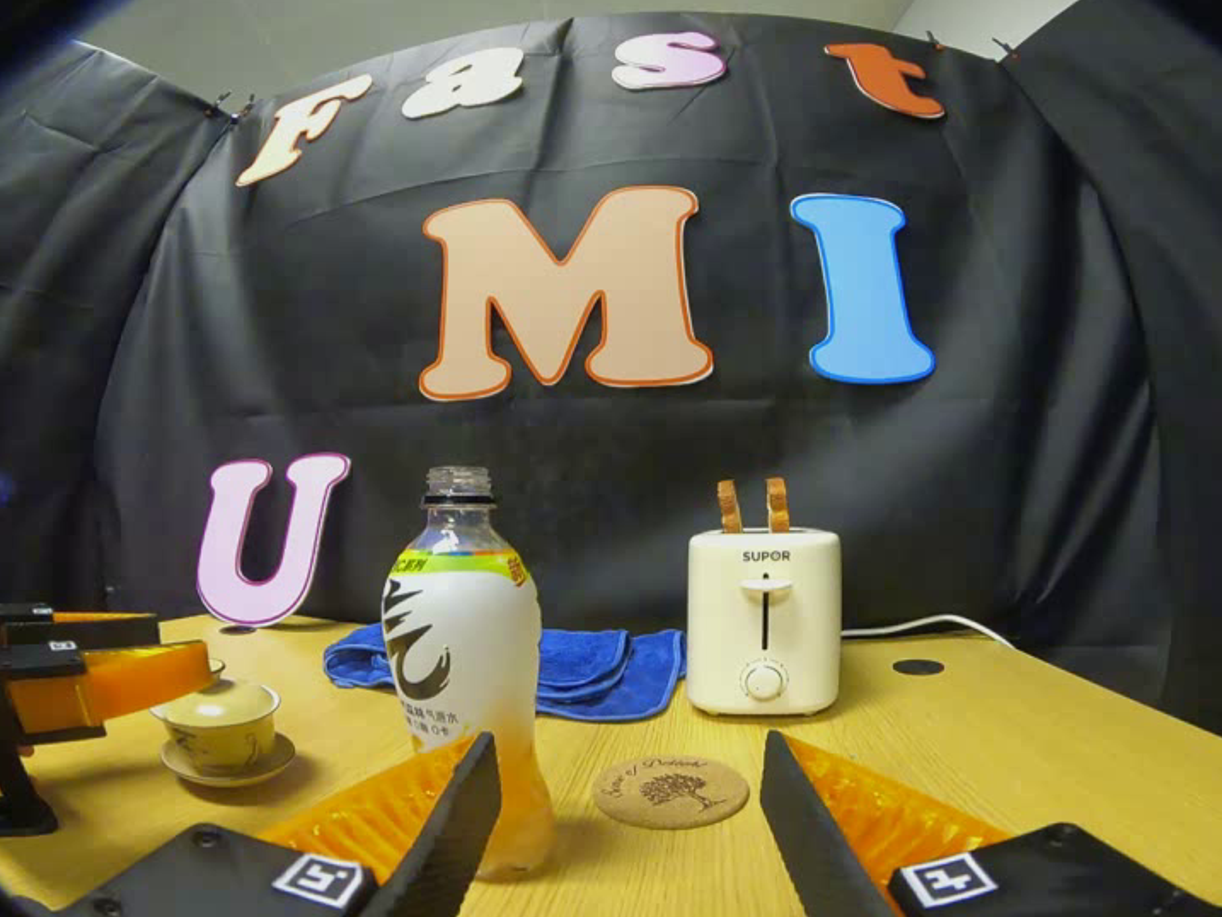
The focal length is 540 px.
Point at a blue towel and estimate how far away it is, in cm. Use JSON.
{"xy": [612, 675], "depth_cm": 49.8}
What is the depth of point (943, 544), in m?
0.578
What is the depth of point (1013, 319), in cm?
52.5
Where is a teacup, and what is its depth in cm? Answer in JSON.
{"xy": [219, 721], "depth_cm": 20.6}
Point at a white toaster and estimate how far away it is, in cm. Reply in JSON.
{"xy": [764, 576], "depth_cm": 38.0}
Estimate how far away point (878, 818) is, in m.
0.090
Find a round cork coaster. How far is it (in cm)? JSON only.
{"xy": [665, 790], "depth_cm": 28.5}
